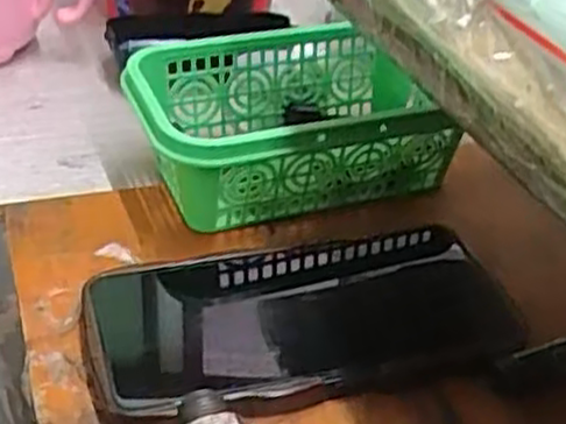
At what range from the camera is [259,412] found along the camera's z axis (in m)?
0.31

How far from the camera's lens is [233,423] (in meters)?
0.21

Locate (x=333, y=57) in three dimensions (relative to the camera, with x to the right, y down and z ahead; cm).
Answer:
(2.6, -8.0, 45.3)

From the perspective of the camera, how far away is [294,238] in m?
0.40

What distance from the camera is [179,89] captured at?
1.401 feet

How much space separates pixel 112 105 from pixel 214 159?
0.476 feet

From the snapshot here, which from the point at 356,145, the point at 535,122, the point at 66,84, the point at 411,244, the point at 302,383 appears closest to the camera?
the point at 535,122

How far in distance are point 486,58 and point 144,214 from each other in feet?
0.66

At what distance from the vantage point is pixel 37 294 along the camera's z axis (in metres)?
0.35

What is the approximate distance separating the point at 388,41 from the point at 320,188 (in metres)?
0.12

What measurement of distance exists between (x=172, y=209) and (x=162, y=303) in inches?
1.74

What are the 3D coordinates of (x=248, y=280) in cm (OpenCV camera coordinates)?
(-1.6, 3.2, 40.7)

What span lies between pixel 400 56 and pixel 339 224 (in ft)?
0.45

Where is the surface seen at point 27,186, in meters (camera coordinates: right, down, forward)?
(-0.124, -0.012, 0.416)

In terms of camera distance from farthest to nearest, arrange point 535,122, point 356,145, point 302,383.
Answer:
point 356,145 → point 302,383 → point 535,122

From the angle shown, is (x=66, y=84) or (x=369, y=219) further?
(x=66, y=84)

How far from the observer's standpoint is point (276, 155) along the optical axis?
0.36m

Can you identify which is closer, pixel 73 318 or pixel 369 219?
pixel 73 318

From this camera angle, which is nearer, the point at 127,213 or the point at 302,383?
the point at 302,383

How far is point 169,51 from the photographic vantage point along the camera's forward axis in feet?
1.35

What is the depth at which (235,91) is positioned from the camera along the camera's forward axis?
43.8 cm

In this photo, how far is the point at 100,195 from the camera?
0.41 metres

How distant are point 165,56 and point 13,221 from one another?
10.5 centimetres
